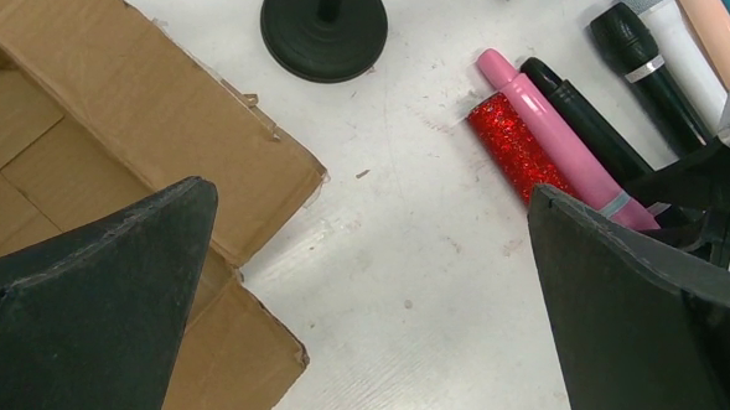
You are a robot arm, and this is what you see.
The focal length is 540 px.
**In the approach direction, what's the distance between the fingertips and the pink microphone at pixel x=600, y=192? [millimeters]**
Counting only the direction the gripper points, the pink microphone at pixel x=600, y=192 is ahead of the jaw tips by 165 millimeters.

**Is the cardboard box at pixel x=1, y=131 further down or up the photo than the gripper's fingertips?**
The cardboard box at pixel x=1, y=131 is further up in the photo.

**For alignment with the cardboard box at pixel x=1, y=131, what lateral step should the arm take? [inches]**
To line the gripper up with the cardboard box at pixel x=1, y=131, it needs to move 11.0 inches to the left.

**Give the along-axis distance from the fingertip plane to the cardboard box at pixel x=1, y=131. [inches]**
Ignoring sideways offset, the cardboard box at pixel x=1, y=131 is ahead of the fingertips along the tool axis by 6.3 inches.

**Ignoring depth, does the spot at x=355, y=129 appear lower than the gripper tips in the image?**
No.

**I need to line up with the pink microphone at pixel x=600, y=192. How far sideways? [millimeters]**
The side offset from the fingertips to the pink microphone at pixel x=600, y=192 works out to 182 millimeters to the right.

